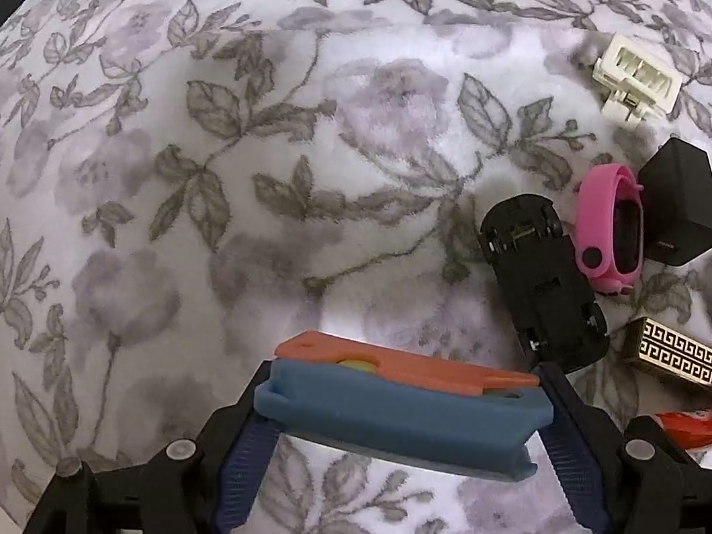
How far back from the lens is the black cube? 14.9 cm.
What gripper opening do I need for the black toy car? 3.1 cm.
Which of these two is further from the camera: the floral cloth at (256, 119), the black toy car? The floral cloth.
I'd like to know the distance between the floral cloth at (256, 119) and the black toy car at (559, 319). 16.8 cm.
